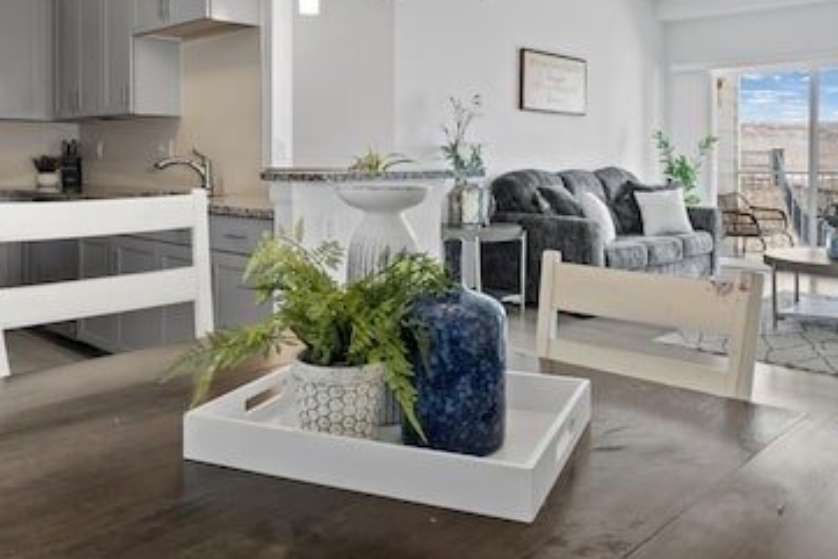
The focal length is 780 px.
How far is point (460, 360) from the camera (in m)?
0.856
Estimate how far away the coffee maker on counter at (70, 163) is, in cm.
537.3
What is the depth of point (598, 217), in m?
5.496
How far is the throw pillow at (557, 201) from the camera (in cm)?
547.7
